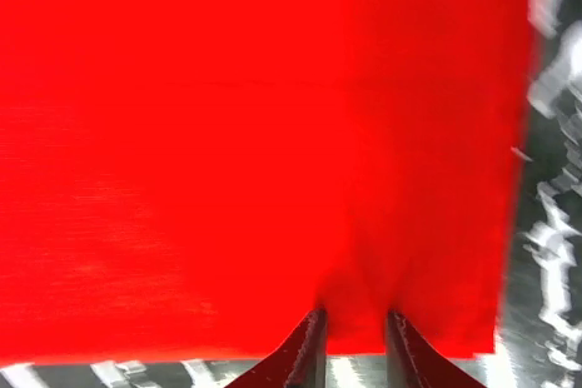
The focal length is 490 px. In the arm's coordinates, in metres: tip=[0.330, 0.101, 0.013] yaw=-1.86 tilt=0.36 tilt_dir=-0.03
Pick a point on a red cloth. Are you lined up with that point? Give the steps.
Red cloth: pixel (212, 145)
Spot straight below the gripper: (355, 320)
Gap right in the picture ~ -0.035 m
Gap up in the picture ~ 0.055 m
Picture right, in the arm's axes = (cos(yaw), sin(yaw)) = (cos(-1.86), sin(-1.86)) = (-0.285, -0.958)
Picture up, in the arm's axes = (-sin(yaw), cos(yaw)) = (0.958, -0.285)
Move = gap right * picture right + gap up * picture up = -0.035 * (-0.285, -0.958) + 0.055 * (0.958, -0.285) = (0.063, 0.018) m
Goal = tip + move = (0.330, 0.101) + (0.063, 0.018) = (0.393, 0.119) m
Length of the move = sqrt(0.063**2 + 0.018**2) = 0.066 m
Lined up (within 0.02 m)? 0.066 >= 0.02, so no
